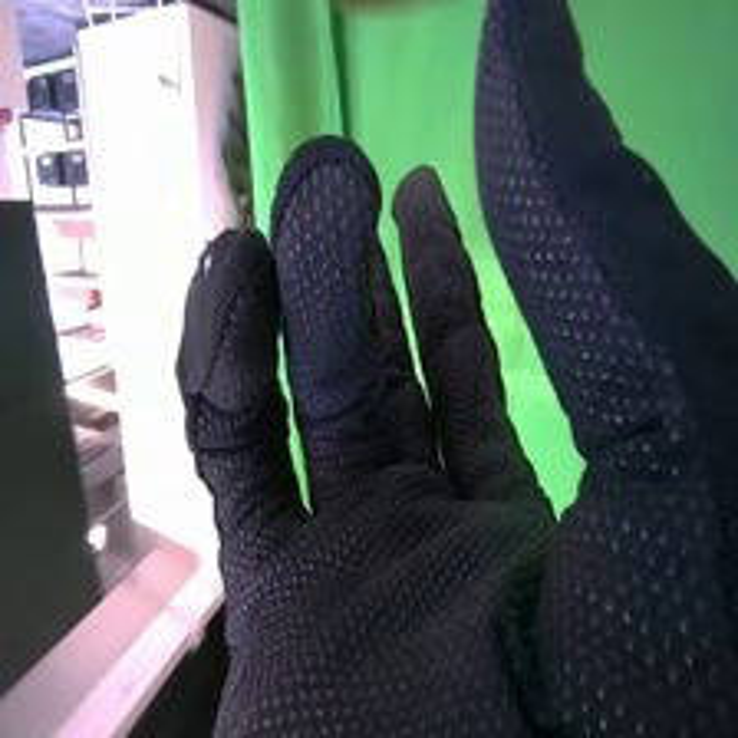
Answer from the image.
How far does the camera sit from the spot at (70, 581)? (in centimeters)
55.5
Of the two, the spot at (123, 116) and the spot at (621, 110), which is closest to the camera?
spot at (621, 110)
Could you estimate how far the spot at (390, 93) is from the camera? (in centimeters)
79.7
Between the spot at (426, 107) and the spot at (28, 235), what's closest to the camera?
spot at (28, 235)
